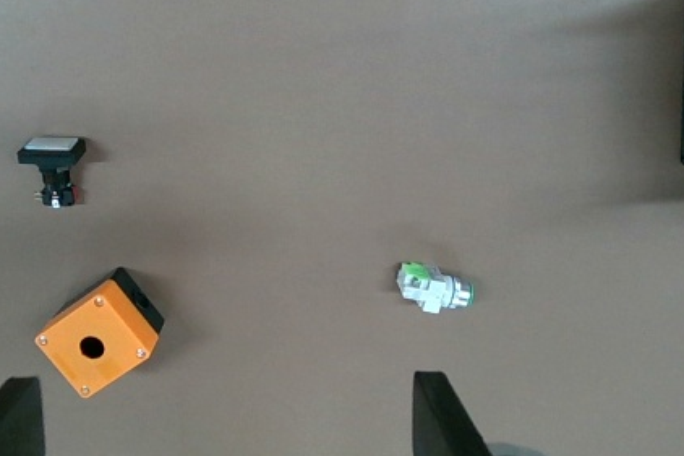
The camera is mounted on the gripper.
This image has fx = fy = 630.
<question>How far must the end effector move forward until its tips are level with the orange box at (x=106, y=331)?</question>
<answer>0.362 m</answer>
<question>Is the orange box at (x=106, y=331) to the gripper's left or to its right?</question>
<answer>left</answer>
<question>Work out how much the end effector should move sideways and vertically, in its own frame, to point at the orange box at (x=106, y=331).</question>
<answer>left 0.131 m, down 0.124 m</answer>
